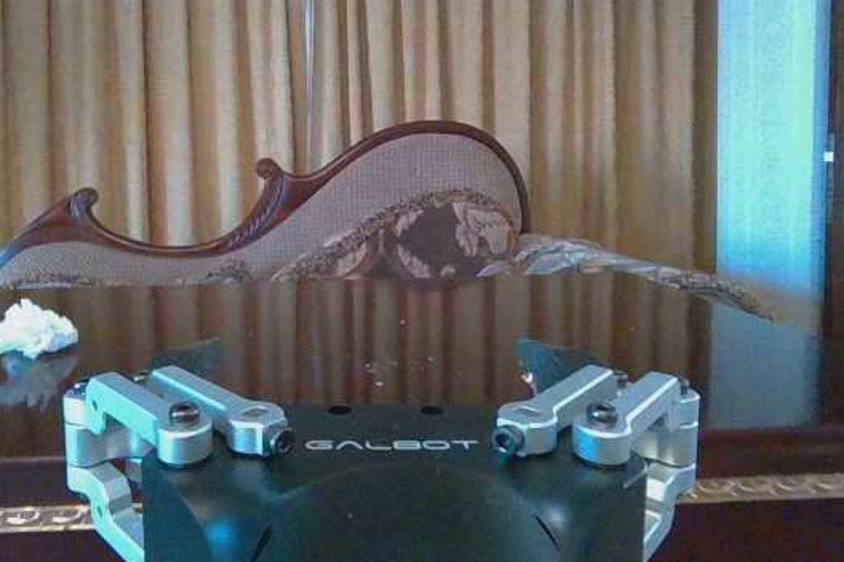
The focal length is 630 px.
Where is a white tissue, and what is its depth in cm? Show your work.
Pixel: (32, 329)
Edges: (31, 302), (31, 356)
Size in pixels = 356 − 302 = 54 px
Actual size ≈ 4.1 cm
Depth = focal length × actual size / size in pixels = 630 × 4.1 / 54 = 47.8 cm
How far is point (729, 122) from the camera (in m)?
2.074
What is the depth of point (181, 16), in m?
2.384
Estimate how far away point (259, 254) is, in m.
1.894
